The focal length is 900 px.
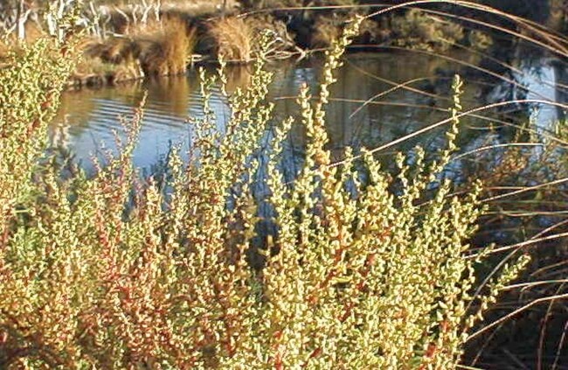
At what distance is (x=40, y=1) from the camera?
632 inches

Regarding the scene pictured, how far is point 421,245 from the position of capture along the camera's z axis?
1.43m

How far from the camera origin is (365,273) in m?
1.46

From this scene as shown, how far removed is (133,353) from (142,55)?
1512 cm

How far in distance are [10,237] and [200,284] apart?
3.64 feet

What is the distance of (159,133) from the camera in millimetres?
7473

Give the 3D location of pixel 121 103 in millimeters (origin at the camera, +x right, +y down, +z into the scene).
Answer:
(-1958, -977, 10773)

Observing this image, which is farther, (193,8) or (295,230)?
(193,8)

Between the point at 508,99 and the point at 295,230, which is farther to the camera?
the point at 508,99

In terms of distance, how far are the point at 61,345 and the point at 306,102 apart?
604 mm

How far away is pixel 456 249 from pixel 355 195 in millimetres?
2304

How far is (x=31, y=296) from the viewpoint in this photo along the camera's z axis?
1672 mm

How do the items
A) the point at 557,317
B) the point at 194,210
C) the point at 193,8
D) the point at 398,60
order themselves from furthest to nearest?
the point at 193,8, the point at 398,60, the point at 557,317, the point at 194,210

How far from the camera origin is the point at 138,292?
1569 millimetres

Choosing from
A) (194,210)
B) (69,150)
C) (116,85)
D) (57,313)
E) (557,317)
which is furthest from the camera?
(116,85)

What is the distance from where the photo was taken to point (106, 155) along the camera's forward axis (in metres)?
2.71

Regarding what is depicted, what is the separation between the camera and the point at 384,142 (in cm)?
394

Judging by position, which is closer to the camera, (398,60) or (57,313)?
(57,313)

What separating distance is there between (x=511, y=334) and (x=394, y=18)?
4.57m

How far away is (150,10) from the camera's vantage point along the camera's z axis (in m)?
19.3

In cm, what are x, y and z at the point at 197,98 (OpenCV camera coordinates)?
(-98, -98, 1014)

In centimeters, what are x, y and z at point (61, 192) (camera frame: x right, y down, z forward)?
(-45, 2, 182)

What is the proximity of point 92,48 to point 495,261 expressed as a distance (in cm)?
1423
